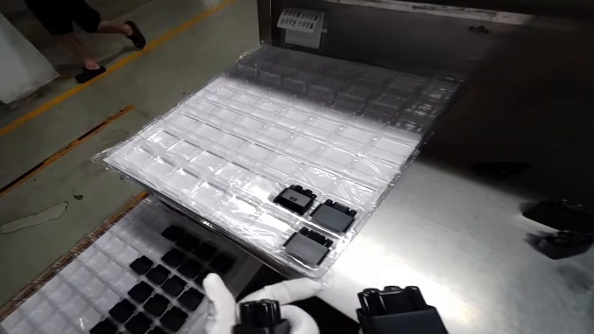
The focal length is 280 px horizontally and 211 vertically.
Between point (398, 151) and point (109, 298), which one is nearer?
point (398, 151)

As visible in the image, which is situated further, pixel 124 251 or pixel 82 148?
pixel 82 148

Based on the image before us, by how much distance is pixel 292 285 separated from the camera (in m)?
0.24

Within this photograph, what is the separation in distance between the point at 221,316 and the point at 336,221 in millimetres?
254

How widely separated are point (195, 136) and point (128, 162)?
143 millimetres

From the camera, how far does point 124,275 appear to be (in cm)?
66.8

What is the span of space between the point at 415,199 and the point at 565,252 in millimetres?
193

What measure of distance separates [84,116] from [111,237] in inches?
57.52

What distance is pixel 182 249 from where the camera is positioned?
71.6 cm

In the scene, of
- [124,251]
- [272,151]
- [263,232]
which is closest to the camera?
[263,232]

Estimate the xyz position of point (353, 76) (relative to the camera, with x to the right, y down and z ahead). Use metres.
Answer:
(0.110, -0.253, 0.633)

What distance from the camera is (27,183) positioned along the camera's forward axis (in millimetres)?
1358

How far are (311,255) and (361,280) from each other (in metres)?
0.11

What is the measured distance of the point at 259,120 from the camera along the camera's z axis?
1.793ft

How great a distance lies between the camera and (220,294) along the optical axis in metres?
0.19

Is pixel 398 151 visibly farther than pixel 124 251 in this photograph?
No

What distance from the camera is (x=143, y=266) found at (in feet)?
2.25

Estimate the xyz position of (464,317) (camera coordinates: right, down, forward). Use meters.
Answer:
(0.210, 0.263, 0.439)

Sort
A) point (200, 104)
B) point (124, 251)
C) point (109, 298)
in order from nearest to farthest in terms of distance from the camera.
point (200, 104) < point (109, 298) < point (124, 251)

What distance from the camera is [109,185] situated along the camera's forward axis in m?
1.32

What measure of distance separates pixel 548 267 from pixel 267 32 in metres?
0.77

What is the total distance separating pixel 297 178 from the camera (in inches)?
18.33

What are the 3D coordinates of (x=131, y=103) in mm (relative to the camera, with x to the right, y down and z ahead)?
(-1132, -590, 1710)
